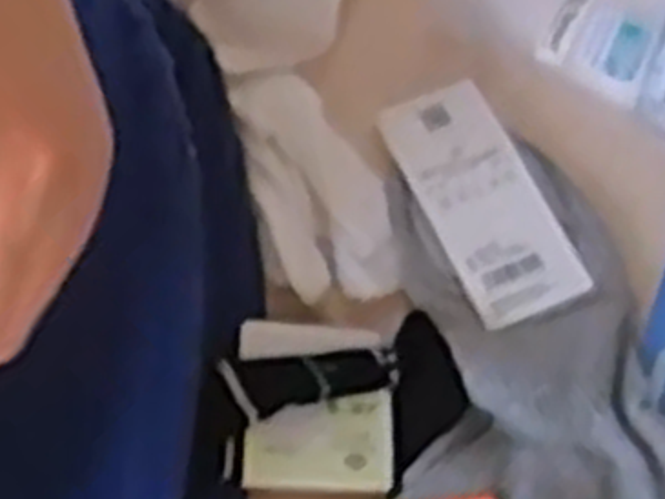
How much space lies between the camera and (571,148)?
21.17 inches

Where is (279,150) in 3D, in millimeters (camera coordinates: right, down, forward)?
(-18, -35, 516)

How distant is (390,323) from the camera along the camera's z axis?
517 mm

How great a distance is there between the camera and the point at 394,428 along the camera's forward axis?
1.596 feet

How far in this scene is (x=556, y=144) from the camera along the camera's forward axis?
0.540 metres

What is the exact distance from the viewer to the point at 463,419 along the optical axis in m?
0.489

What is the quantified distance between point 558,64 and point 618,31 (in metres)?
0.026

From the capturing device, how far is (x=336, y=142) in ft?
1.748

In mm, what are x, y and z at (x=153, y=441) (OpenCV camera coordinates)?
(-54, 58, 434)

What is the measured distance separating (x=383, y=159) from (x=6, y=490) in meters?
0.191

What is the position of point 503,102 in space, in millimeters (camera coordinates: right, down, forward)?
(66, -56, 547)

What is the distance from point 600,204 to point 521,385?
0.285ft

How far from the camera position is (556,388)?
0.478m

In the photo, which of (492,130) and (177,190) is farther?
(492,130)

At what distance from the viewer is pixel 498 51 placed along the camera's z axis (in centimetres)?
54.8

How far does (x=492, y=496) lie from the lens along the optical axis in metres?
0.467

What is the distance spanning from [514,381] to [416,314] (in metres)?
0.045

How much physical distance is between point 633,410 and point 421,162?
0.410 ft

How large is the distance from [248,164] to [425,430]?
0.115 meters

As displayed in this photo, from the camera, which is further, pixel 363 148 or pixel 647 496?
pixel 363 148
